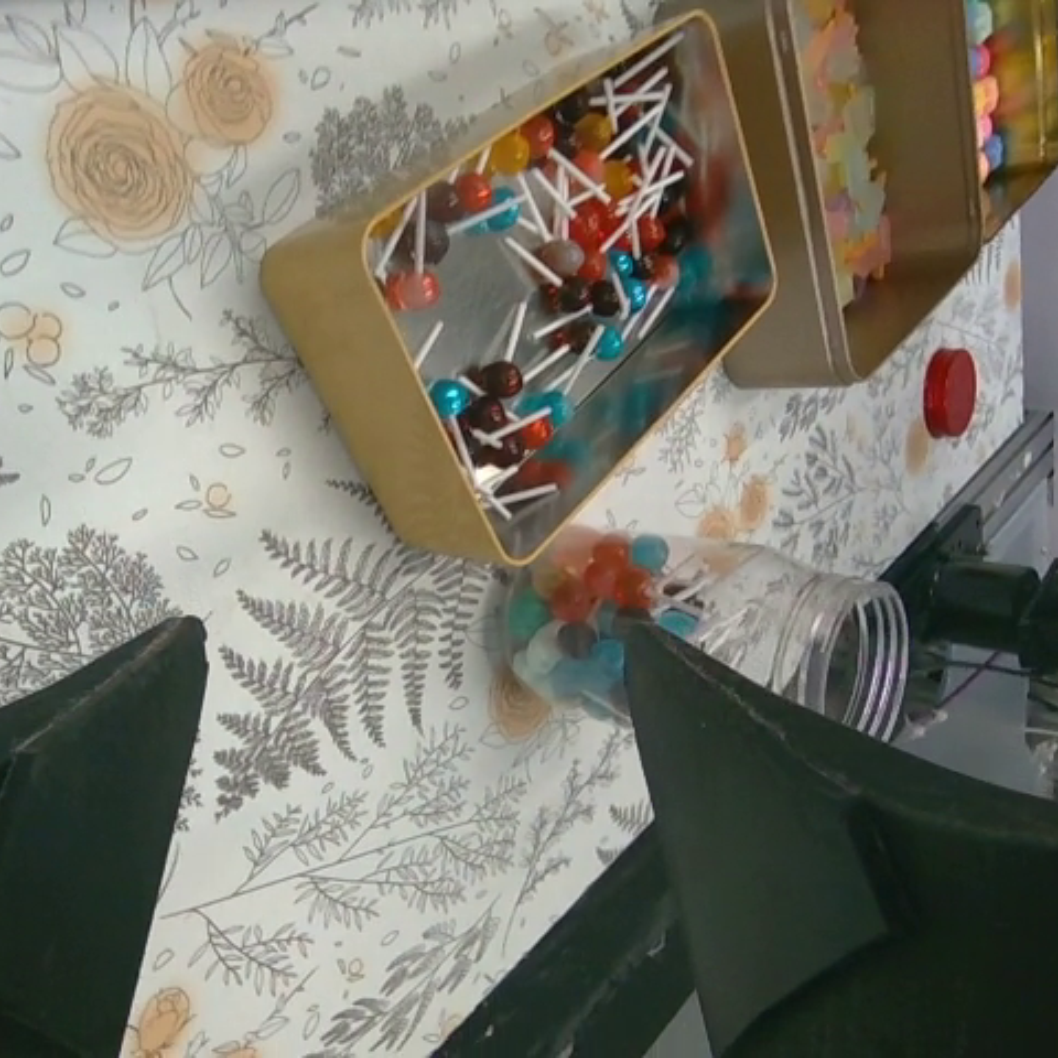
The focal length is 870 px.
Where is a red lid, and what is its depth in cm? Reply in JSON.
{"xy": [951, 384], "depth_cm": 59.2}
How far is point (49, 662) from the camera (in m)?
0.229
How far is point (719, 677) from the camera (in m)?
0.114
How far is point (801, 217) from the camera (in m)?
0.356
